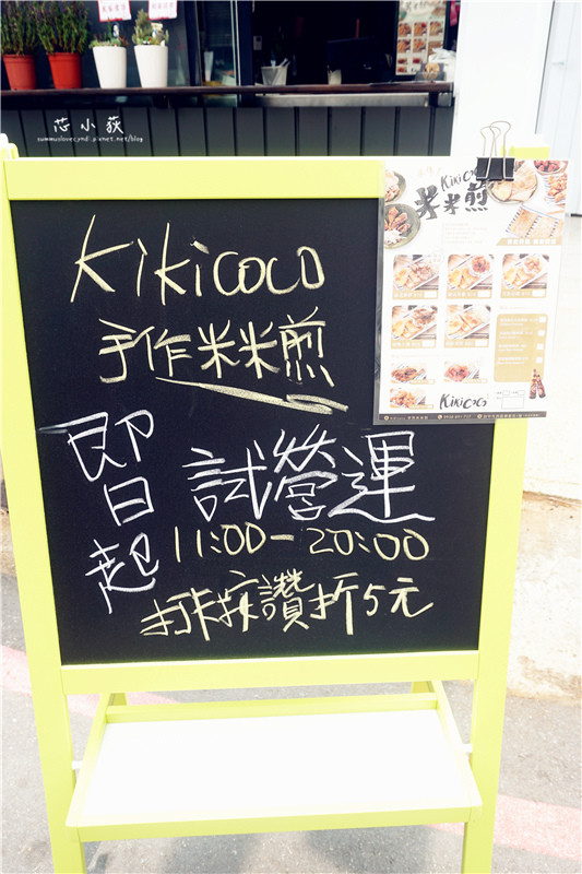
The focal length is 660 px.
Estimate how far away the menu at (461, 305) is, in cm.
54.9
